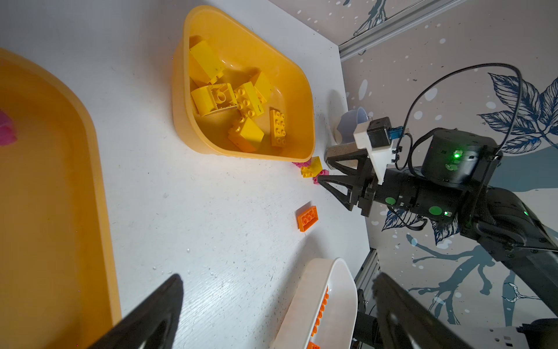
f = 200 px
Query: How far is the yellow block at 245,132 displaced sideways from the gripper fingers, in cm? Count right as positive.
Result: -4.4
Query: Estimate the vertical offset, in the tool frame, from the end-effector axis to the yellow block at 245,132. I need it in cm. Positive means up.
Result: 0.5
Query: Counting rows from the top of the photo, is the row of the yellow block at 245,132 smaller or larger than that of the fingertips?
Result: smaller
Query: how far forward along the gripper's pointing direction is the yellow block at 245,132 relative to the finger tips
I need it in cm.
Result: 21.6
